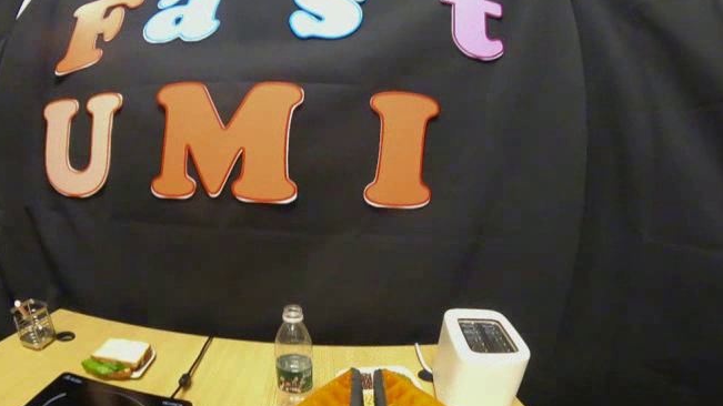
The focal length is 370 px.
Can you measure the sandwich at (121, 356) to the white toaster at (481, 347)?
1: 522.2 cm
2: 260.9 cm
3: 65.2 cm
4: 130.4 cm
3
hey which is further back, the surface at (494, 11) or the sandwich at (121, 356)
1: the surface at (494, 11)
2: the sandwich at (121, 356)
1
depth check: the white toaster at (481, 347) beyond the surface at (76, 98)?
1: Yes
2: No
2
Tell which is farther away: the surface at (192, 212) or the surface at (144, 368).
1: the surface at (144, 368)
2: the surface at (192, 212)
2
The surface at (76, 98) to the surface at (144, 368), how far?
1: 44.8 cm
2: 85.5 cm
2
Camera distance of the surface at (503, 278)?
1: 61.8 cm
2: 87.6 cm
2
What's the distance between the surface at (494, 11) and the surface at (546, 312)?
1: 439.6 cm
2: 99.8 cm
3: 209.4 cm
2
